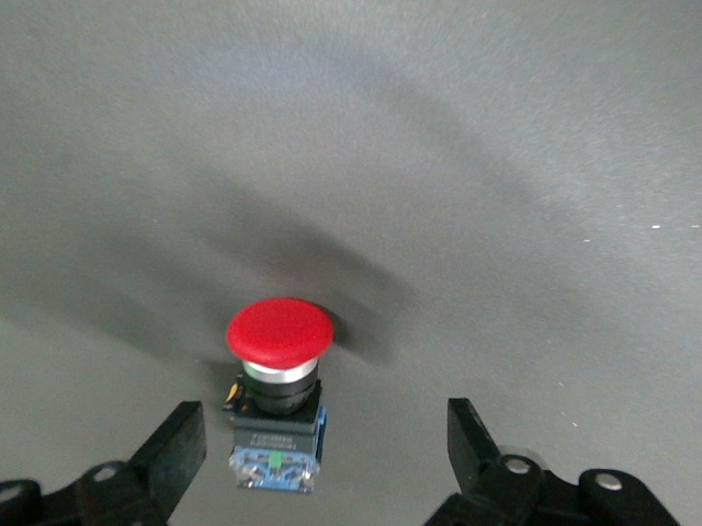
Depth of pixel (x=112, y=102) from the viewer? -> Roughly 0.150 meters.
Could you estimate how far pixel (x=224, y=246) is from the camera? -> Roughly 0.170 meters from the viewpoint.
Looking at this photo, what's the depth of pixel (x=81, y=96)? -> I'd say 0.149 meters.
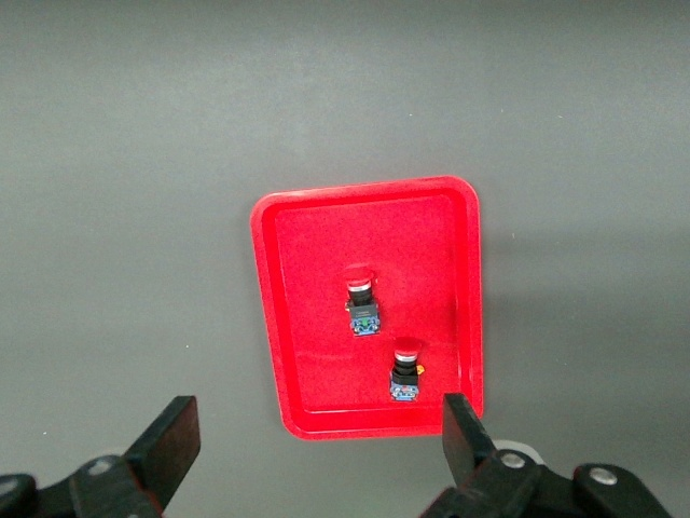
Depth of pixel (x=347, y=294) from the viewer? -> Roughly 0.538 meters.
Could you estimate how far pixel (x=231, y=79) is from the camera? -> Roughly 0.483 meters from the viewpoint.
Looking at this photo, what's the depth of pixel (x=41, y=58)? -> I'd say 0.491 meters.
